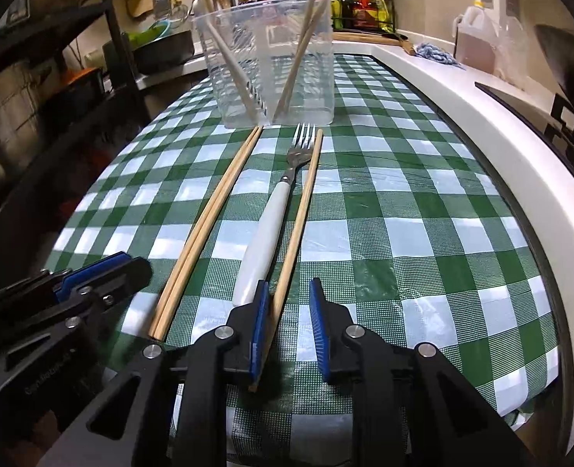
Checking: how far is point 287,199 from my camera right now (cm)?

Its depth is about 16.9cm.

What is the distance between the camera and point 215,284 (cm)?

The depth is 13.8cm.

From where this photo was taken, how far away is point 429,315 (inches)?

About 4.4in.

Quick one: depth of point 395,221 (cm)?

Point 395,221 sits about 15.5cm away.

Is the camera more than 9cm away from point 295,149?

Yes

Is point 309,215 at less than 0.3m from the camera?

Yes

